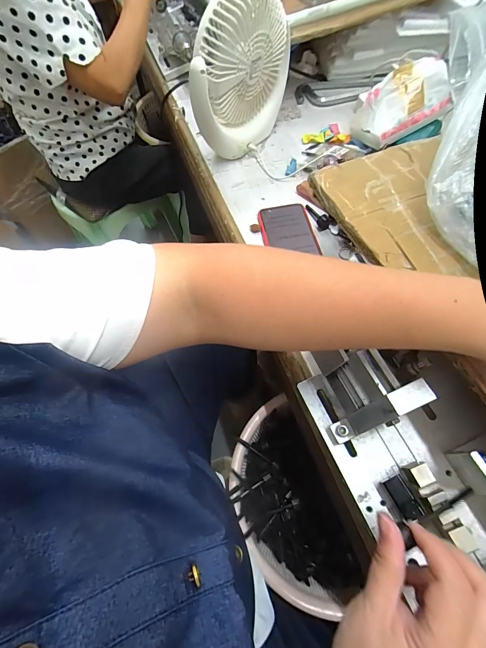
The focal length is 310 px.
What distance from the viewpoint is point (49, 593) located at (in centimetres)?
14.7

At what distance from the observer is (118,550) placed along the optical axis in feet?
0.561

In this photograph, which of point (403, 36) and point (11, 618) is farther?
point (403, 36)

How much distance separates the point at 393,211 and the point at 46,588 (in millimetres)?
396

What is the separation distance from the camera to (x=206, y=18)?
0.413 meters

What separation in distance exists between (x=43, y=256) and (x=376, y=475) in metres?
0.349

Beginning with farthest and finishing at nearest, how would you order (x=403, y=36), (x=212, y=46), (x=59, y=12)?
(x=403, y=36) → (x=59, y=12) → (x=212, y=46)

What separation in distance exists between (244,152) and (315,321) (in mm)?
468

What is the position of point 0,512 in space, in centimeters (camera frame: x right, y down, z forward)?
(-11.3, 8.8, 14.3)

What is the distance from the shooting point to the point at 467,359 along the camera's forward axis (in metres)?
0.242

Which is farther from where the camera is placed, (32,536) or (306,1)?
(306,1)

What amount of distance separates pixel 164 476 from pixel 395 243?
0.288 m

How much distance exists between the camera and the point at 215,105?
48.4 centimetres

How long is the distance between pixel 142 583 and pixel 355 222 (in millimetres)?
336

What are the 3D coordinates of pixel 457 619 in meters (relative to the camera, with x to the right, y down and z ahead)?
(0.123, 0.170, 0.176)

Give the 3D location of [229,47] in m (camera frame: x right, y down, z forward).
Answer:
(-0.019, -0.381, 0.426)

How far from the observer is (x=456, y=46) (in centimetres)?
56.4

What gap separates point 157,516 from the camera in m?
0.192

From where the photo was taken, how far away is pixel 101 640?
5.70 inches

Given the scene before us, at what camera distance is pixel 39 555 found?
0.150 m

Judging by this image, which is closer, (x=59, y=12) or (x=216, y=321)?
(x=216, y=321)

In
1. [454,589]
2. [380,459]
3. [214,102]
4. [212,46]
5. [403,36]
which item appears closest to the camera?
[454,589]

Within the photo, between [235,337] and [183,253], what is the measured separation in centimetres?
8.0
